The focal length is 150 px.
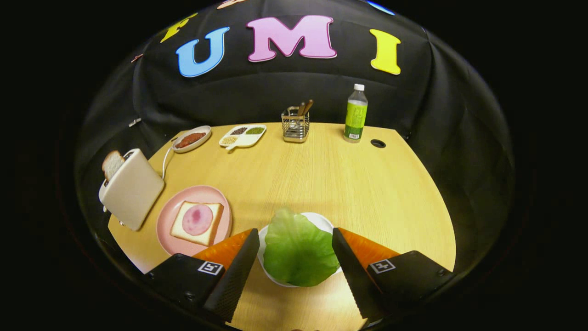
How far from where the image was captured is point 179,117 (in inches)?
25.02

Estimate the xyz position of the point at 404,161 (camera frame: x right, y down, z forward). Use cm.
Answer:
(32.8, -3.8, 38.3)

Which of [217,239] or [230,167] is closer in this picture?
[217,239]

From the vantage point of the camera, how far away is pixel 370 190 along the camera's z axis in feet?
1.003

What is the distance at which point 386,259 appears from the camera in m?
0.067

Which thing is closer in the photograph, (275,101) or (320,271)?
(320,271)

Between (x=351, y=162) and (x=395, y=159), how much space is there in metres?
0.154

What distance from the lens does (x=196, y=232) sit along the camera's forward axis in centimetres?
20.7

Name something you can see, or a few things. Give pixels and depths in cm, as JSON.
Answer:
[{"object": "table", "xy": [349, 184], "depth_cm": 32.5}, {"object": "bottle", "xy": [356, 113], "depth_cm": 38.2}]

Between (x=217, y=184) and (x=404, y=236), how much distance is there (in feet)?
1.416

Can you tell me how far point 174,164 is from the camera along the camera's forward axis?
1.357 feet

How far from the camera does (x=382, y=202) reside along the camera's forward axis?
27.6 cm

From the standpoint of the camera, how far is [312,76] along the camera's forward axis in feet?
1.601

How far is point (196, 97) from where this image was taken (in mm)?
549

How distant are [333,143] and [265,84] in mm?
408

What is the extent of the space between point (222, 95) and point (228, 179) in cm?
51.1

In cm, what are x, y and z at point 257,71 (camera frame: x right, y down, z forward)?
(-17.0, -47.5, 47.3)

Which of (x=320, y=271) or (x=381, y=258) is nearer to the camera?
(x=381, y=258)
